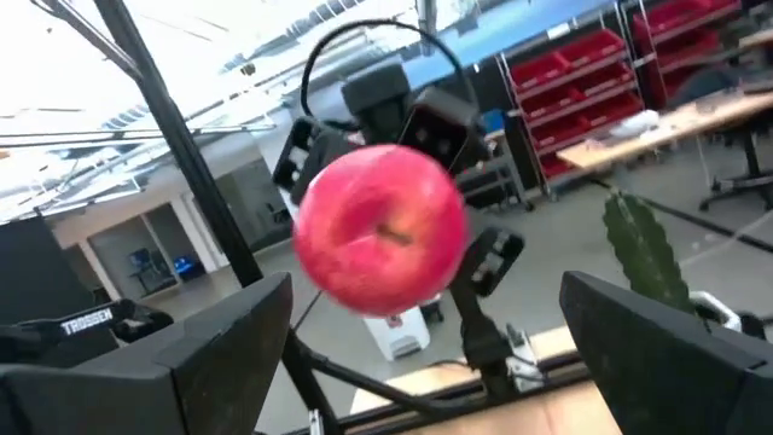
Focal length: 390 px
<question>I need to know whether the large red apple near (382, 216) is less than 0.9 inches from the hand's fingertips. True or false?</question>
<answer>false</answer>
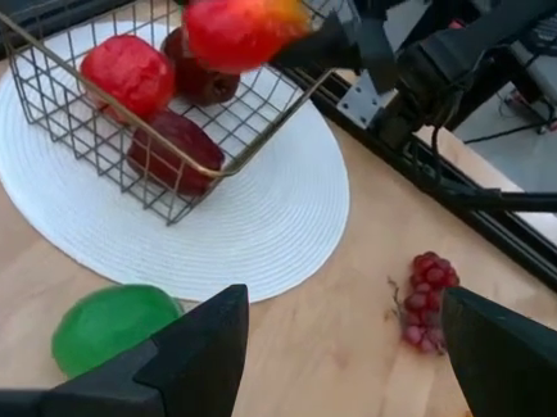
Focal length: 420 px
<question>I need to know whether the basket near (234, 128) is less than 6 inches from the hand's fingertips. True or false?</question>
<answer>false</answer>
